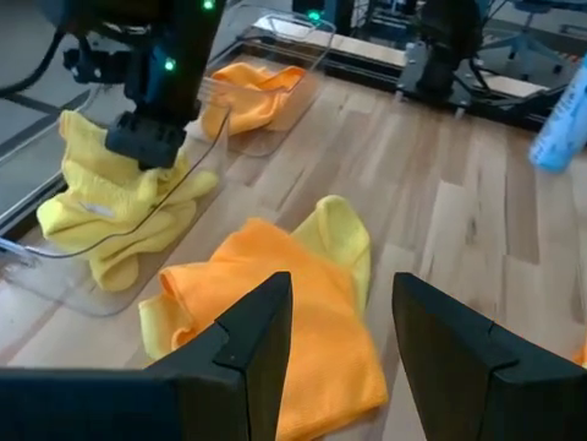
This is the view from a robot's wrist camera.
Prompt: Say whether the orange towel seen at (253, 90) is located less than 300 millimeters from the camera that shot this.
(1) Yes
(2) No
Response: (2) No

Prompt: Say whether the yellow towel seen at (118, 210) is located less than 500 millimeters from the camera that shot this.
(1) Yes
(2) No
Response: (1) Yes

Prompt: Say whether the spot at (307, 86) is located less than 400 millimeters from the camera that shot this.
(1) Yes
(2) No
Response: (2) No

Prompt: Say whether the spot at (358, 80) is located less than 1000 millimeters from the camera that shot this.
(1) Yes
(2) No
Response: (1) Yes

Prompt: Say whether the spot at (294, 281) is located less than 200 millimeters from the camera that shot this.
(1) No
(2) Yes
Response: (1) No

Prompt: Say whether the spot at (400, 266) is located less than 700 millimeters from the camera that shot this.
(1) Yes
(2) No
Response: (1) Yes

